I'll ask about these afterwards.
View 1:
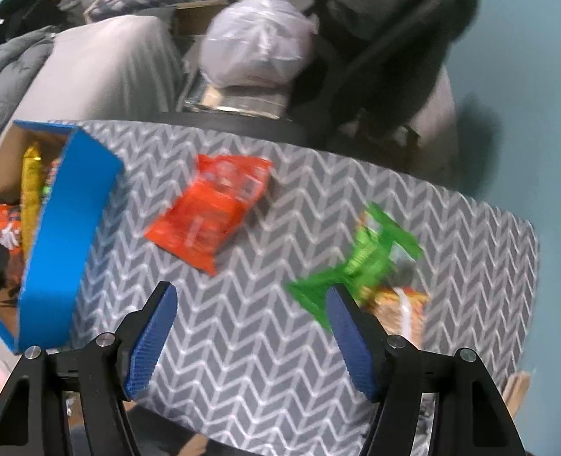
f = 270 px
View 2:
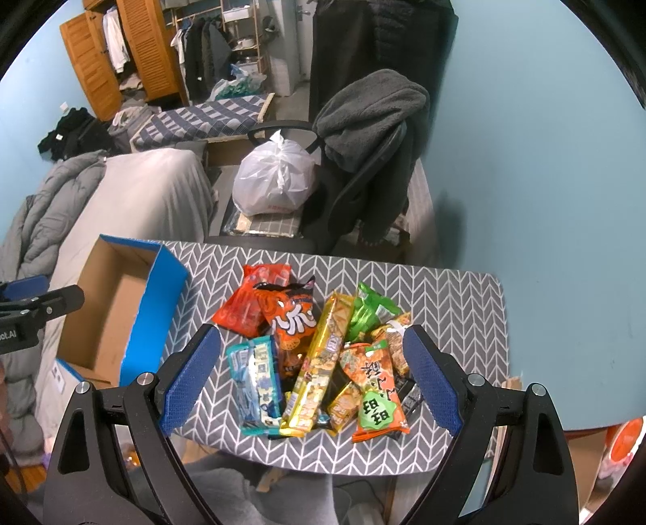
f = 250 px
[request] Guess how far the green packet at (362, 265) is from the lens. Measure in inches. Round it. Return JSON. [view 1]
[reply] {"result_in": 9}
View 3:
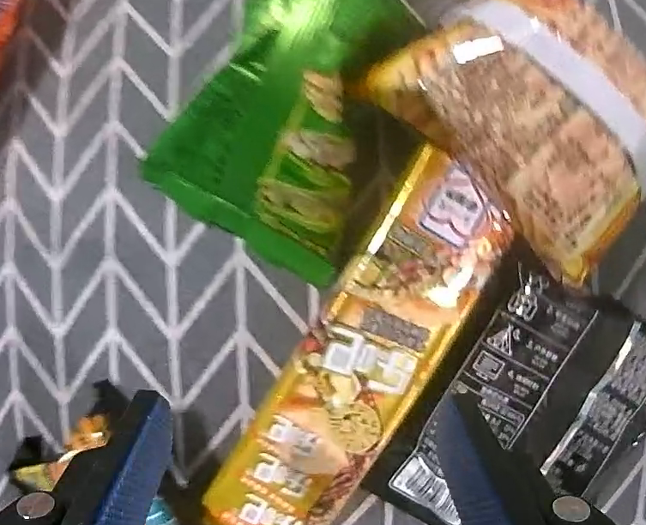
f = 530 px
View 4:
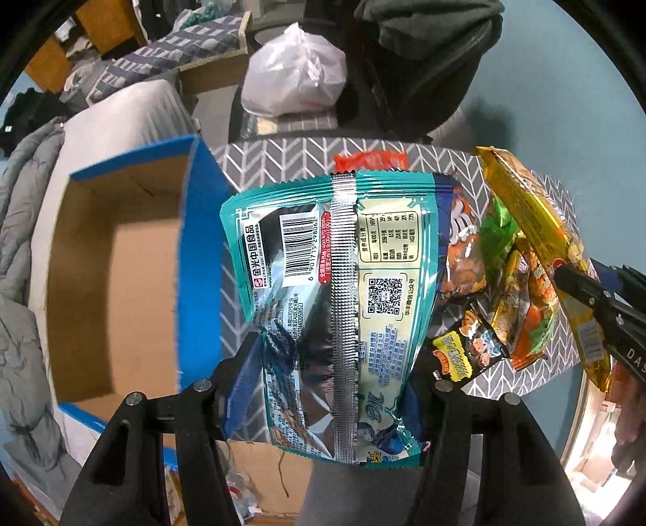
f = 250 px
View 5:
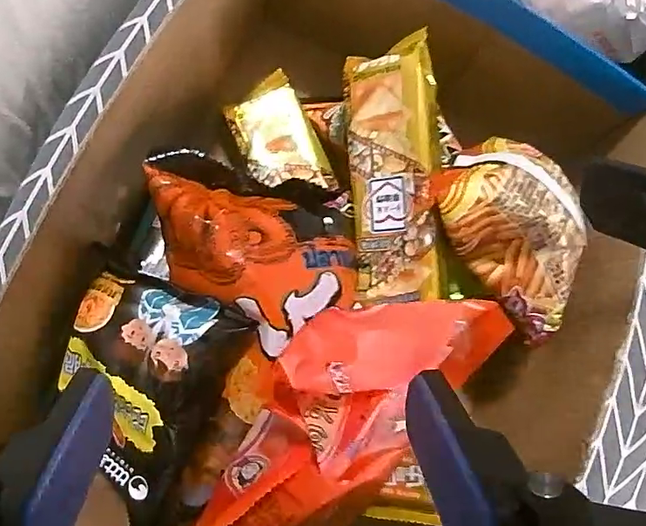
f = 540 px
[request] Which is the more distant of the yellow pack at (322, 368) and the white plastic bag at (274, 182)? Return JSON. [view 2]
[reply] {"result": "white plastic bag"}
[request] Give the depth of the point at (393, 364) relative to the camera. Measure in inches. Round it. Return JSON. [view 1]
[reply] {"result_in": 3}
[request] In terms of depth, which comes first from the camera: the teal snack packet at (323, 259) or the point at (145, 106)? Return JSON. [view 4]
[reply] {"result": "teal snack packet at (323, 259)"}
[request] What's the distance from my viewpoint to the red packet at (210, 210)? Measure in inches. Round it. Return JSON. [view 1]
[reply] {"result_in": 11}
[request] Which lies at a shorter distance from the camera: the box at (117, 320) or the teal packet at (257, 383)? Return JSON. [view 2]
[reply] {"result": "teal packet"}
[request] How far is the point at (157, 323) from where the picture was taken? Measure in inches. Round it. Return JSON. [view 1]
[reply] {"result_in": 3}
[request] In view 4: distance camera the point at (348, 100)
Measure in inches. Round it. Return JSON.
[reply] {"result_in": 22}
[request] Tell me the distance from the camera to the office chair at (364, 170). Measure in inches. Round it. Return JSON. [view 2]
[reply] {"result_in": 17}
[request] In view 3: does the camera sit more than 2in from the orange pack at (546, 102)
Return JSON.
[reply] {"result": true}
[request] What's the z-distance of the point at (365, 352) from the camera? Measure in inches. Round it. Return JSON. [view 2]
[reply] {"result_in": 13}
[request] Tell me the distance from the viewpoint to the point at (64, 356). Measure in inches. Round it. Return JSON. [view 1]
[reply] {"result_in": 2}
